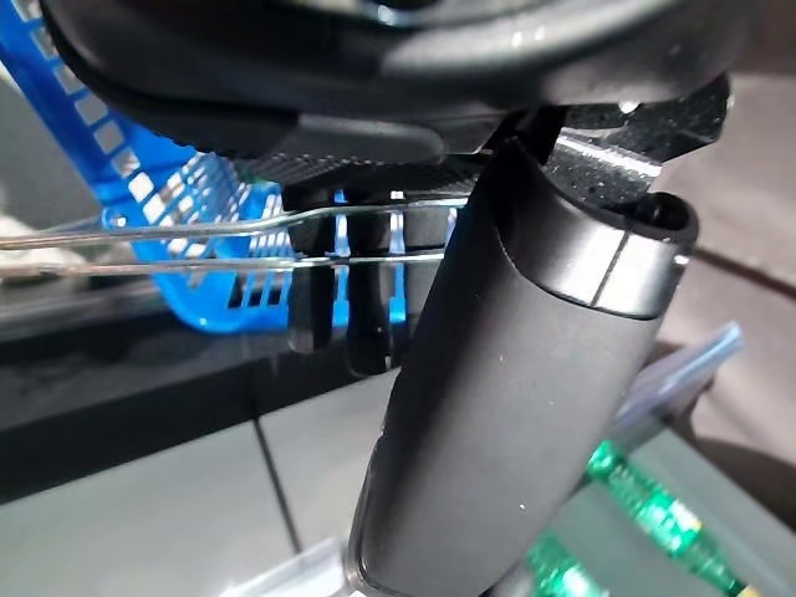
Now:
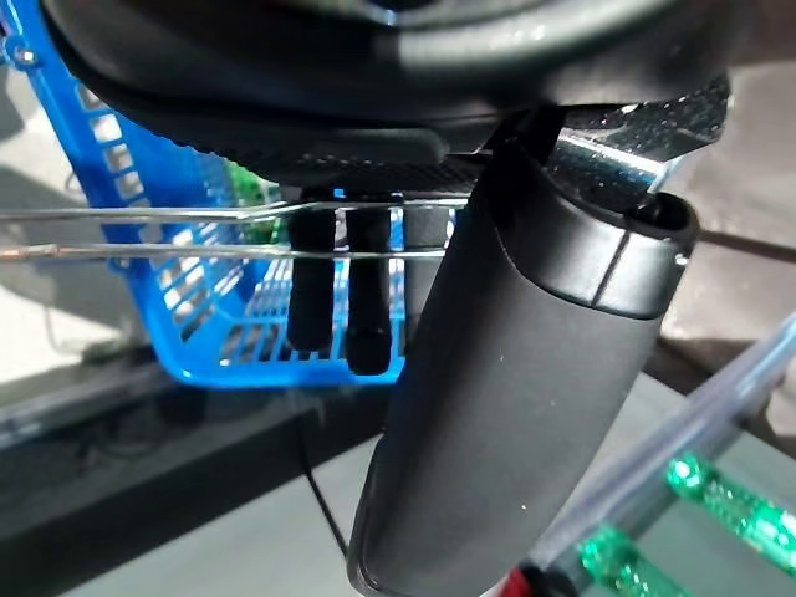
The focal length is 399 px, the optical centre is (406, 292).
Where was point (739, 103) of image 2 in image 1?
hidden
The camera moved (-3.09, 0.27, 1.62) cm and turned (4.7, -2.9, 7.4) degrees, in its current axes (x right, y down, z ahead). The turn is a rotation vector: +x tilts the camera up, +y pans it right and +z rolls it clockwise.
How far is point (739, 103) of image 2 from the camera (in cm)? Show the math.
Match in image 1: hidden, so can't triangulate
Estimated depth ~ 81.1 cm
